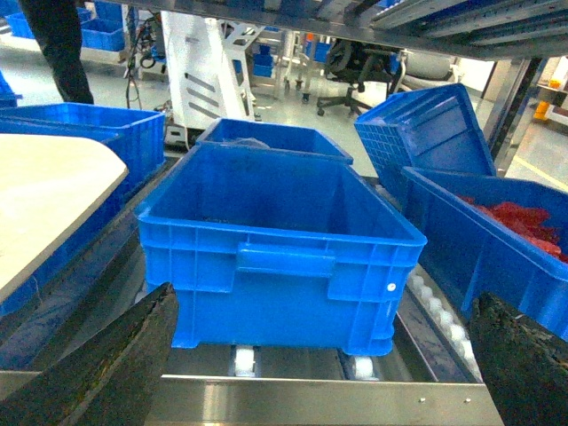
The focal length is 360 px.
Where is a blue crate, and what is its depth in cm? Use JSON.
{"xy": [280, 250], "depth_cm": 36.3}
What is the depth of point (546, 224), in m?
0.80
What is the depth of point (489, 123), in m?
1.09
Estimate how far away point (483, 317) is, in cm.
9.0
